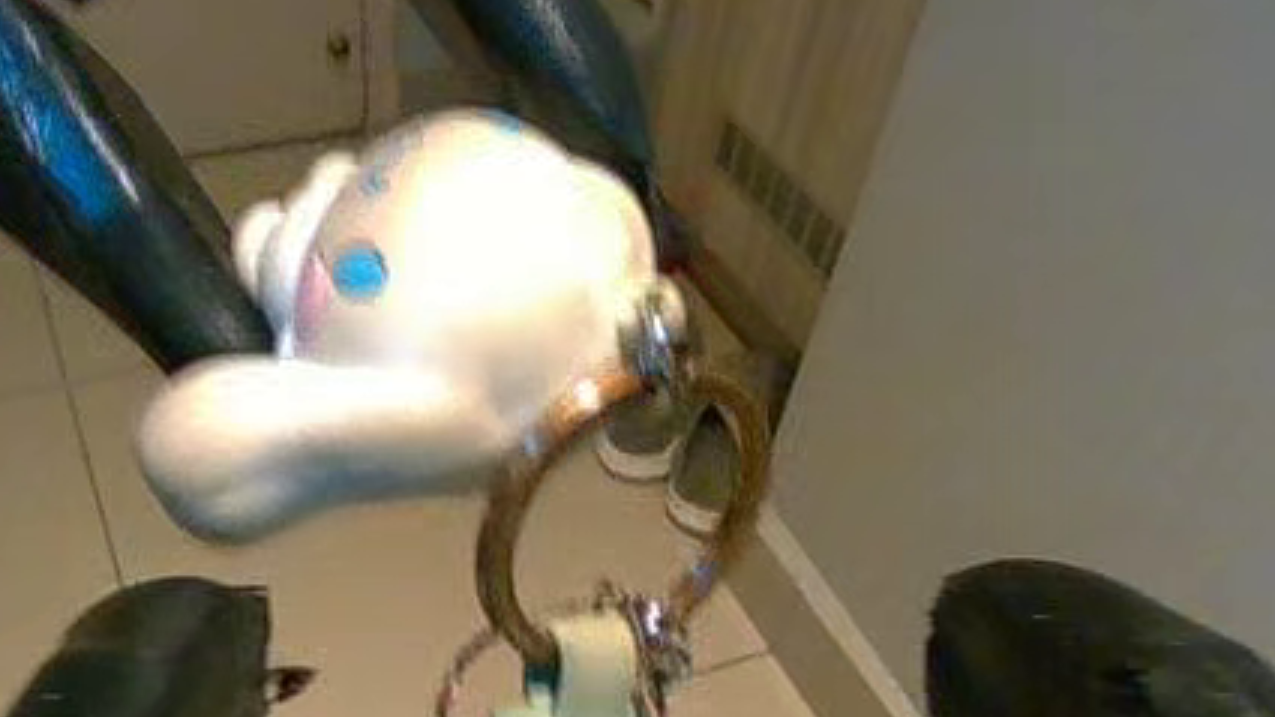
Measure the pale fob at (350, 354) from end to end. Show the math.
True span ≈ 5.1 cm
Opposite edges: (158, 491), (608, 172)
Span in the image = √((608 − 158)² + (491 − 172)²) = 552 px
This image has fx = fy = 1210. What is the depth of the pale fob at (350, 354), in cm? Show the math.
Distance from the camera = focal length × true span / span in the image = 1210 × 5.1 / 552 = 11.2 cm
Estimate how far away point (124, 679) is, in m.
0.077
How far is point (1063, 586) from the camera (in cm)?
8.8
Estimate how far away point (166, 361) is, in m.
0.122
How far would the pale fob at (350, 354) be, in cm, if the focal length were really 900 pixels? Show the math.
Distance from the camera = focal length × true span / span in the image = 900 × 5.1 / 552 = 8.3 cm
